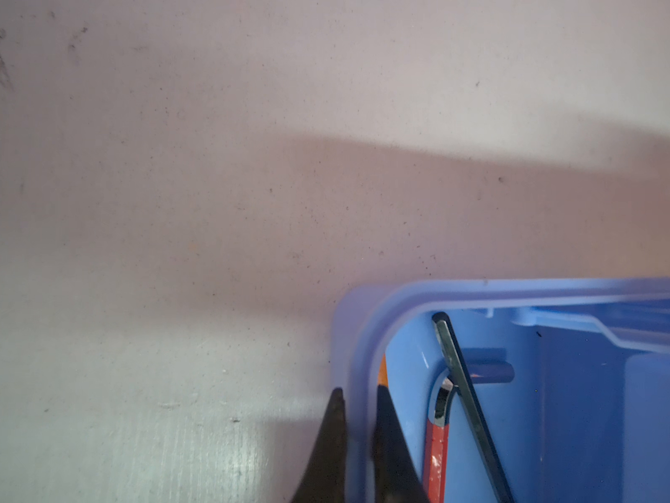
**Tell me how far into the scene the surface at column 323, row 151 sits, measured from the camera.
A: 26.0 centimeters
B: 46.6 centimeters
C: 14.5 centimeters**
C

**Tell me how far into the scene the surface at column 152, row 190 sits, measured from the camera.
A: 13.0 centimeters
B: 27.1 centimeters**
A

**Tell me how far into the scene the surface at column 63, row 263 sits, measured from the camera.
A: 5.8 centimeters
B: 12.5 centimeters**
B

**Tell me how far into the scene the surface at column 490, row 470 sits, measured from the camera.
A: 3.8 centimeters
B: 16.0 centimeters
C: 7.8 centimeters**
B

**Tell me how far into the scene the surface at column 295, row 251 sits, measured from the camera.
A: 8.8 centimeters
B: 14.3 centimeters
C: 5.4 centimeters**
B

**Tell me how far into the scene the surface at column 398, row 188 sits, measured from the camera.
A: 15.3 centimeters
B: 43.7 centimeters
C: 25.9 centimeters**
A

